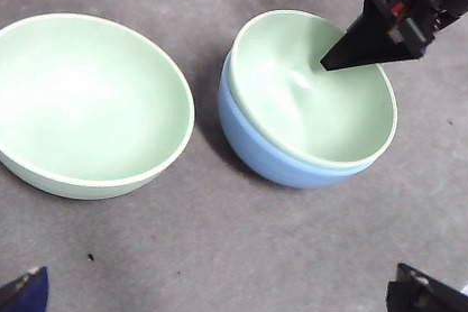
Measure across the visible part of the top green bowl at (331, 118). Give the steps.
Actual span ≈ 13.7 cm
Opposite edges: (245, 27), (377, 155)
Span in the image = √((377 − 245)² + (155 − 27)²) = 184 px
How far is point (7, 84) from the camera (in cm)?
33.4
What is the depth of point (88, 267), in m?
0.318
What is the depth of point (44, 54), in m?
0.352
